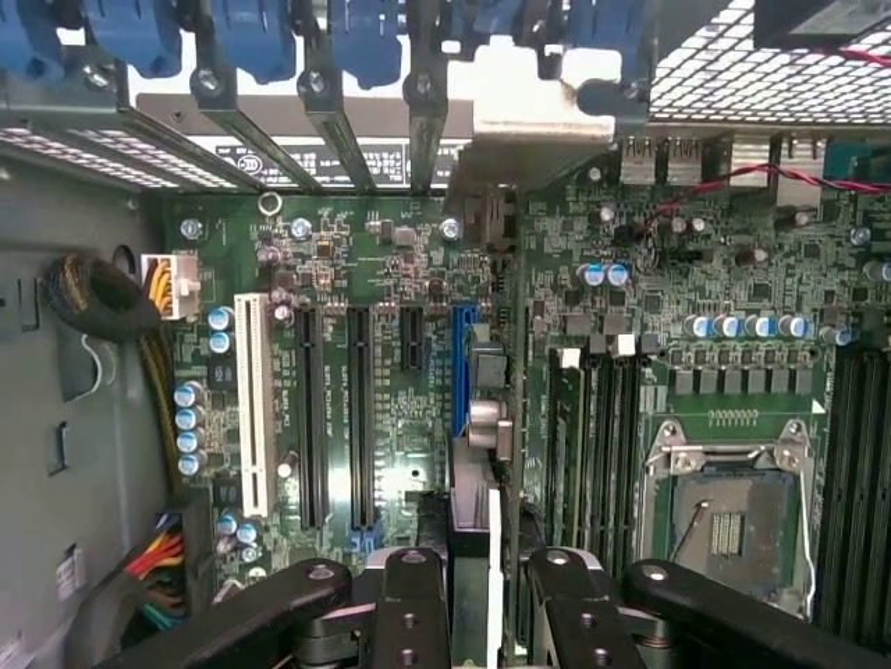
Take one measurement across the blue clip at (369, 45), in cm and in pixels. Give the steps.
Real size ≈ 1.2 cm
Edges: (332, 45), (401, 45)
Size in the image = 401 − 332 = 69 px
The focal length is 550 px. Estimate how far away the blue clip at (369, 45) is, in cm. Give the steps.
Distance = focal length × real size / size in the image = 550 × 1.2 / 69 = 9.6 cm
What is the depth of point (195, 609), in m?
0.21
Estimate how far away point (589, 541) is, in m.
0.23
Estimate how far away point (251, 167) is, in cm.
16.6
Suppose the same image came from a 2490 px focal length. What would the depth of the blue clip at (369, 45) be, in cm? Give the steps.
Distance = focal length × real size / size in the image = 2490 × 1.2 / 69 = 43.3 cm
